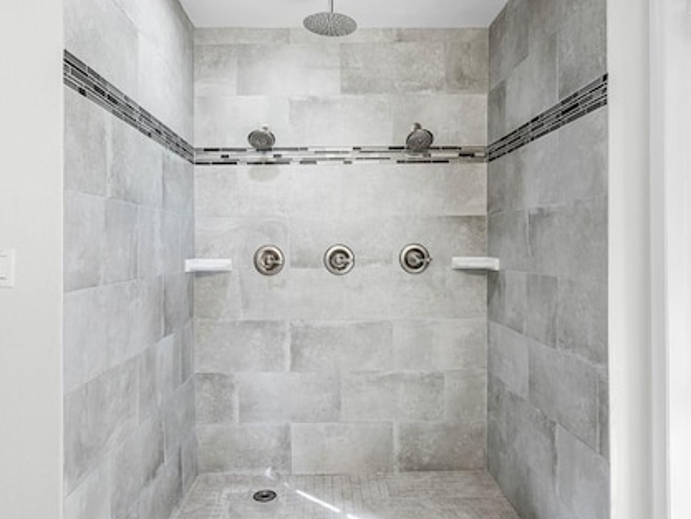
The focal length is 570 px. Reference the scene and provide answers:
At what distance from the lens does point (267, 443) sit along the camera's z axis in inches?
123

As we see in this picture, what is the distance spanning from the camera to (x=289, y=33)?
3052 millimetres

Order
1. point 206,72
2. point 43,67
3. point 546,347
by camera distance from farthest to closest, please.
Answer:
point 206,72
point 546,347
point 43,67

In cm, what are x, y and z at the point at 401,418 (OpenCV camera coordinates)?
(30, 87, 317)

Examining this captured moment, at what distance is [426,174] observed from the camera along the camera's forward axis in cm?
314

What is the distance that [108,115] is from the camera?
1838mm

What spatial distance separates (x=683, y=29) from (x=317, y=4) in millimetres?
1642

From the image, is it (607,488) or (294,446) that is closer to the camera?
(607,488)

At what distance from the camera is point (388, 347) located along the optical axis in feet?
10.3

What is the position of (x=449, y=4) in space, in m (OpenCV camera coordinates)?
(0.51, -1.26, 2.82)

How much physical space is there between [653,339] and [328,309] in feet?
5.51

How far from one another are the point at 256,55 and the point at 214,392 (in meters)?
1.84

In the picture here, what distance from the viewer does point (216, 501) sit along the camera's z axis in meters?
2.80

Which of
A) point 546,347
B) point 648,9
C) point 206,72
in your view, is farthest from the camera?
point 206,72

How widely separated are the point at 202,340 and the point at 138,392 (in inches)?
37.5

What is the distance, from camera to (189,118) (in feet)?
9.76

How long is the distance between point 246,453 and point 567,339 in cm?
184

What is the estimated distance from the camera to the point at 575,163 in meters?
2.09

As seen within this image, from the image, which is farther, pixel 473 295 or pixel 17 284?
pixel 473 295

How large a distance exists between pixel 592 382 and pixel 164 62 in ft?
7.02

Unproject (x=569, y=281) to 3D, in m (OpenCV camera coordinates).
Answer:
(0.83, 0.08, 2.15)

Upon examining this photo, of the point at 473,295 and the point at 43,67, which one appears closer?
the point at 43,67

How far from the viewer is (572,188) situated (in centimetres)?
213
